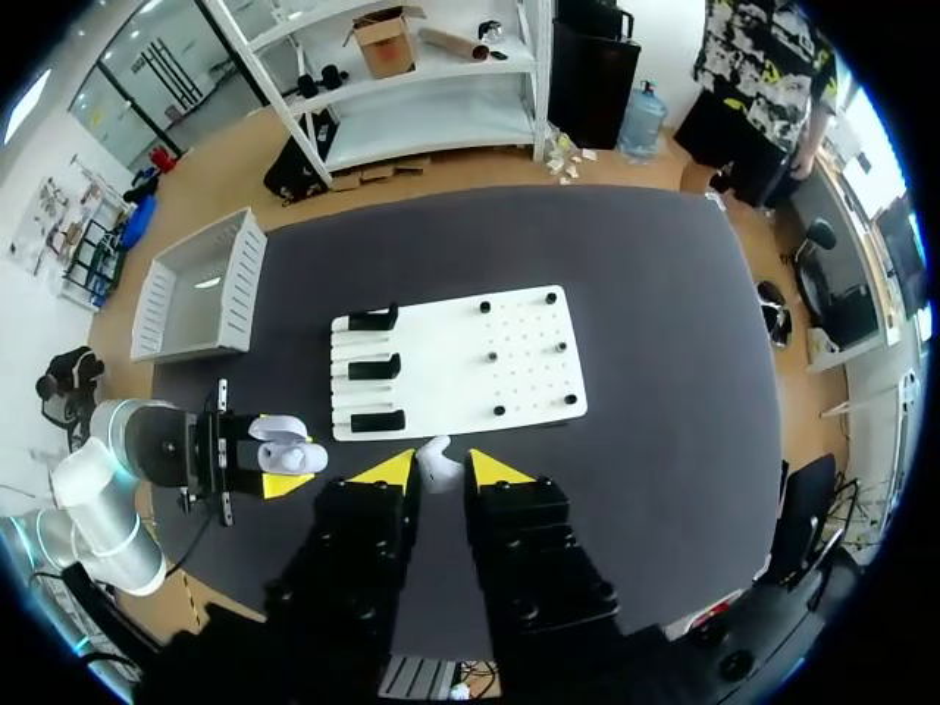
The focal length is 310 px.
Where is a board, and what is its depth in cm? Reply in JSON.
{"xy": [500, 367], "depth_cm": 34.6}
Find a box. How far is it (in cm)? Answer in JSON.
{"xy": [199, 287], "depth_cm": 47.0}
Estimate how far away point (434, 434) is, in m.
0.34
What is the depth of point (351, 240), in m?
0.43
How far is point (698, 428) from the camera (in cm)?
29.3
